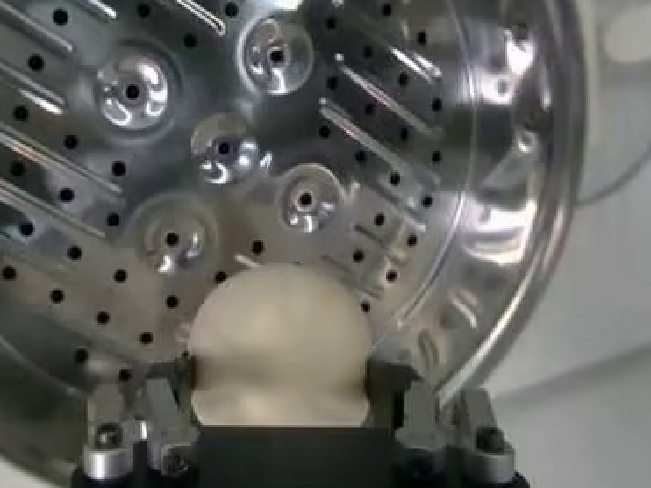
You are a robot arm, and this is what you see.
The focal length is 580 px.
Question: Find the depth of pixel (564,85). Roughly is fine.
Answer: Approximately 267 mm.

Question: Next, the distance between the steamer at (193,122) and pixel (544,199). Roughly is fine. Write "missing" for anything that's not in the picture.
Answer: That's roughly 170 mm.

